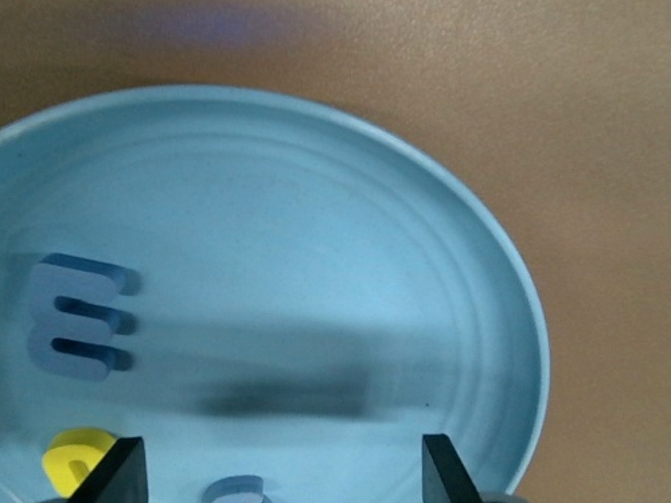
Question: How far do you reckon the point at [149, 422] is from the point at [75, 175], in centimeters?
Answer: About 8.6 centimeters apart.

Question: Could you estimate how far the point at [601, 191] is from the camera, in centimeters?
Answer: 16.0 centimeters or so.

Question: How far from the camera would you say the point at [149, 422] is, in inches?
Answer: Maybe 6.7 inches.

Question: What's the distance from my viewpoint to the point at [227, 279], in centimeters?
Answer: It's roughly 15.4 centimeters from the lens.

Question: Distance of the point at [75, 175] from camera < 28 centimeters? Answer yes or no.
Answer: Yes.

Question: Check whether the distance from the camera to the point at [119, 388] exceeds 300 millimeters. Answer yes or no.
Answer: No.

